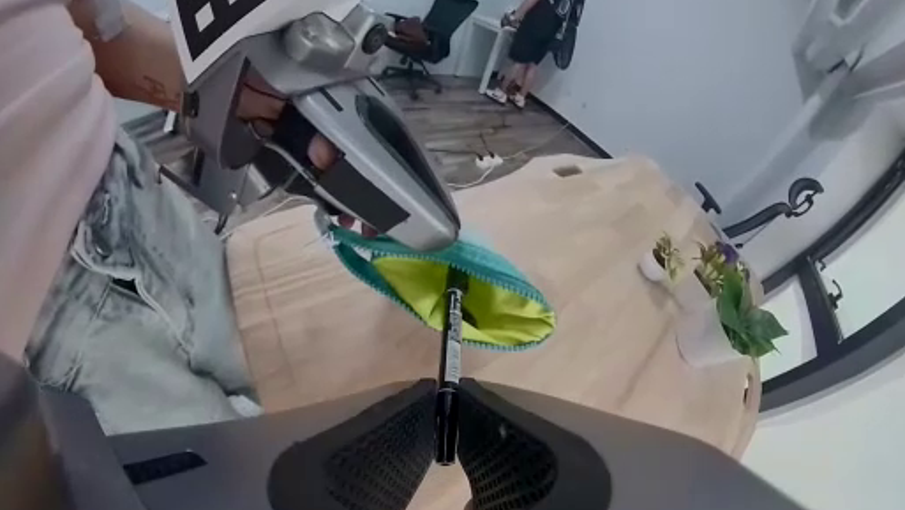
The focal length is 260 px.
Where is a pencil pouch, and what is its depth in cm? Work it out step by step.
Location: (477, 293)
Opposite edges: (328, 228), (553, 331)
Size in the image = sqrt((553 - 328)**2 + (331 - 228)**2) = 247 px
Actual size ~ 15.0 cm
Depth = focal length * actual size / size in the image = 260 * 15.0 / 247 = 15.8 cm
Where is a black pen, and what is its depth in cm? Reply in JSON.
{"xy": [452, 355], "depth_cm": 12.2}
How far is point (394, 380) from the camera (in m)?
0.246
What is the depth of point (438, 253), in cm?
15.0
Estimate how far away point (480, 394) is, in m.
0.095
